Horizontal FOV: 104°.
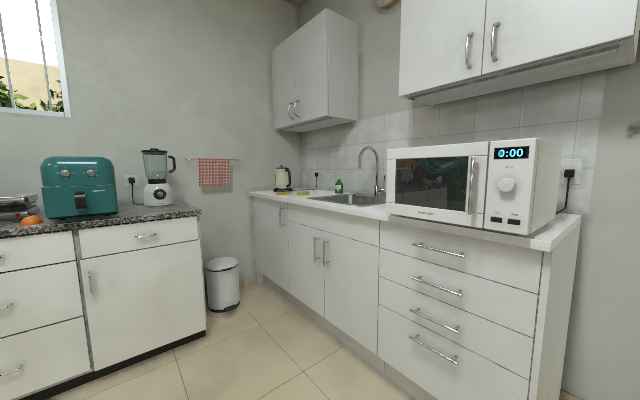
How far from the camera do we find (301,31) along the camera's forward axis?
197.2cm

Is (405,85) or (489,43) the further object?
(405,85)

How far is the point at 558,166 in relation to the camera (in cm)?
90.1

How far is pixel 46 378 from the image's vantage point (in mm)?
1184

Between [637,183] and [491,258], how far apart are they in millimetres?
692

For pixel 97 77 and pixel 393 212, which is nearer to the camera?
pixel 393 212

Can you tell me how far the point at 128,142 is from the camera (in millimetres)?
1763

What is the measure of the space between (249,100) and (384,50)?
120.8cm

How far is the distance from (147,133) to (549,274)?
2321 millimetres

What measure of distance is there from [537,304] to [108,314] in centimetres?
186.7

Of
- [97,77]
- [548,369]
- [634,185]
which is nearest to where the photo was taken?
[548,369]

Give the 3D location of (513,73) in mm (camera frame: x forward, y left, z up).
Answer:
(1005, -773, 505)

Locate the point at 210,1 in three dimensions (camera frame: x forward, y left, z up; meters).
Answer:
(2.003, 0.871, 1.579)

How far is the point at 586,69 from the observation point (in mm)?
1001

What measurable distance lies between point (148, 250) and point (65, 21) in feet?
4.89

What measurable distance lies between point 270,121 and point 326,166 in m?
0.69

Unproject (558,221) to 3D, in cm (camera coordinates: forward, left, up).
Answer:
(96.3, -91.2, -8.2)

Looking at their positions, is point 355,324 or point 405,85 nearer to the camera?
point 405,85

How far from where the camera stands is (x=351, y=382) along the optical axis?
1.33 metres

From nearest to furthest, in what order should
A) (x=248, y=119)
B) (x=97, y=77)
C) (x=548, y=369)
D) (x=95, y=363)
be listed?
(x=548, y=369) < (x=95, y=363) < (x=97, y=77) < (x=248, y=119)

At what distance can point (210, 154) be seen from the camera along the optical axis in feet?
6.92

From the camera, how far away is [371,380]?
1337 mm

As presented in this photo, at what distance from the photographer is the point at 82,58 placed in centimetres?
158.3
